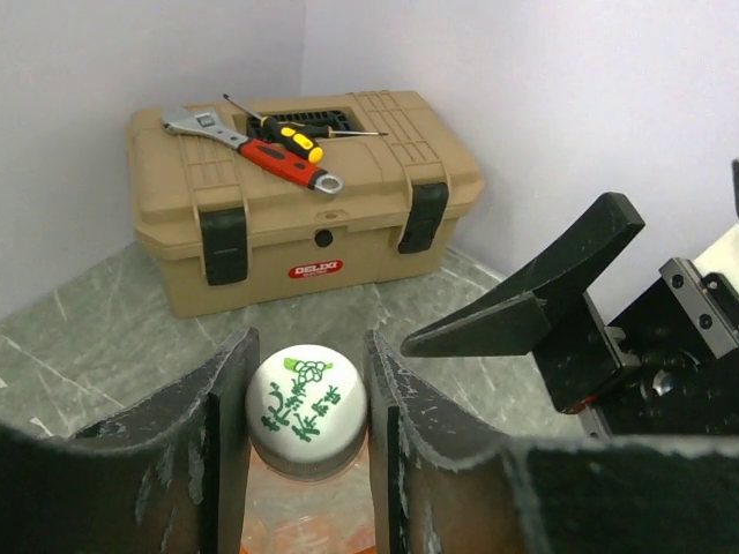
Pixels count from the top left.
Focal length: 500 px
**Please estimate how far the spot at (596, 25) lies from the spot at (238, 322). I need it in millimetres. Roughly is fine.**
~585 millimeters

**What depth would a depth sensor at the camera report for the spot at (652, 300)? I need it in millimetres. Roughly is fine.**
Depth: 231 millimeters.

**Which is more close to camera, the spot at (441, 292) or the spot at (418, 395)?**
The spot at (418, 395), it seems.

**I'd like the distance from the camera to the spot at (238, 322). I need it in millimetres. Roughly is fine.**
Its depth is about 693 millimeters.

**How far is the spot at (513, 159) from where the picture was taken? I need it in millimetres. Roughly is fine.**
Estimated at 758 millimeters.

